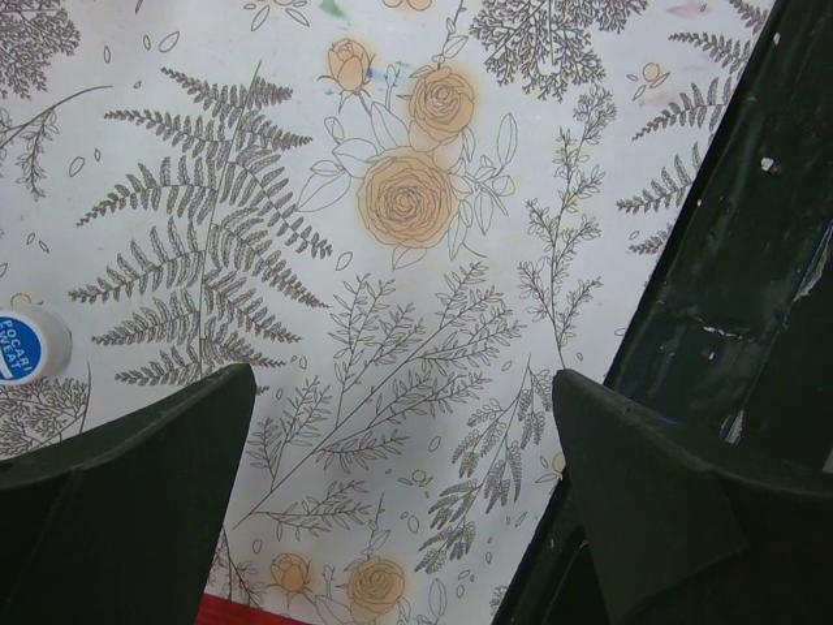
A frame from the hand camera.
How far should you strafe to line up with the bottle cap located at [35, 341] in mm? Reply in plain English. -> That's 139 millimeters to the left.
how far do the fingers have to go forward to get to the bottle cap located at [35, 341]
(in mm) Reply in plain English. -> Looks like 32 millimeters.
